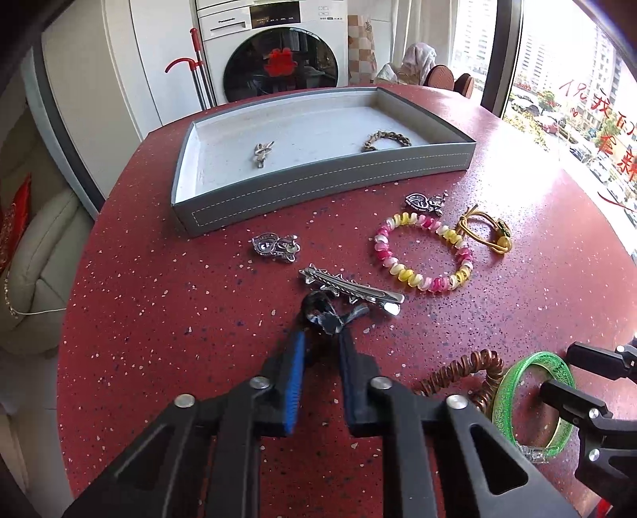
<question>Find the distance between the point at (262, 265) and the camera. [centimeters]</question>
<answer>Close to 16.1 cm.</answer>
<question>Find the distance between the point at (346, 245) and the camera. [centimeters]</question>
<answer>Close to 16.7 cm.</answer>
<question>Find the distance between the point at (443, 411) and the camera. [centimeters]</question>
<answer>Close to 6.4 cm.</answer>
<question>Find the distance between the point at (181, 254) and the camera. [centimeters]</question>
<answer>Close to 17.1 cm.</answer>
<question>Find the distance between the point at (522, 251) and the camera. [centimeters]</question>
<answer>Close to 16.0 cm.</answer>
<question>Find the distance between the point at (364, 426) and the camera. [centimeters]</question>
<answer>Close to 6.4 cm.</answer>
